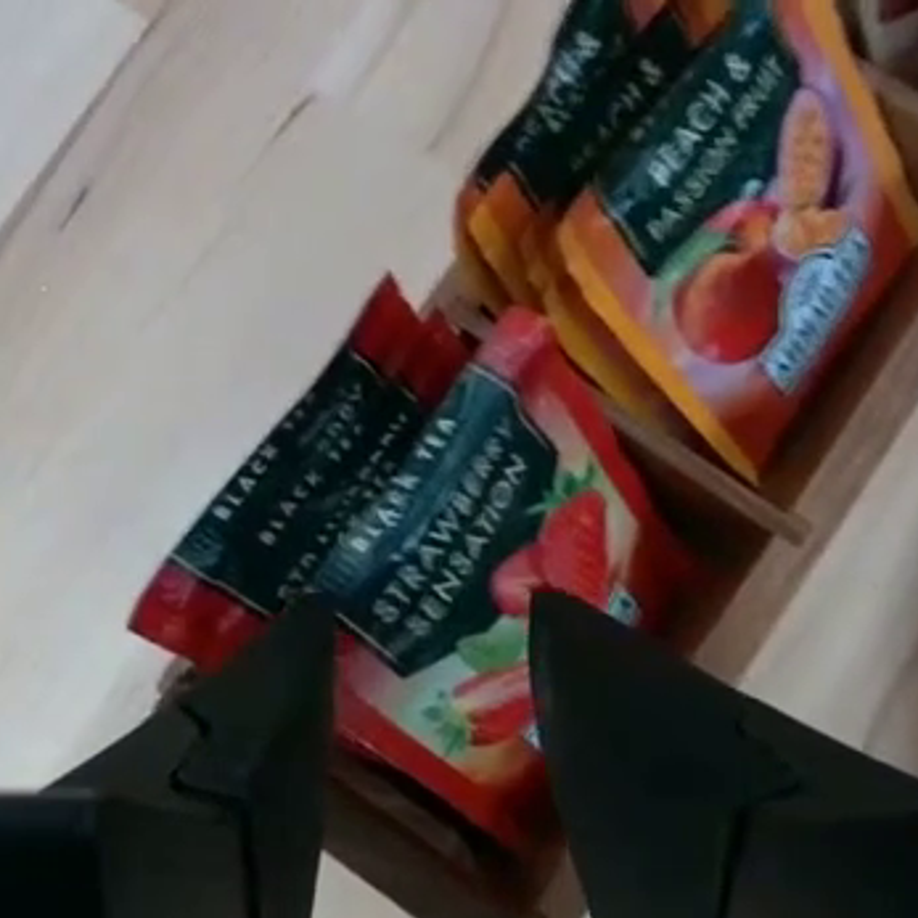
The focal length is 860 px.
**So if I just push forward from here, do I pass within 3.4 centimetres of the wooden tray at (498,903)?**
Nope.

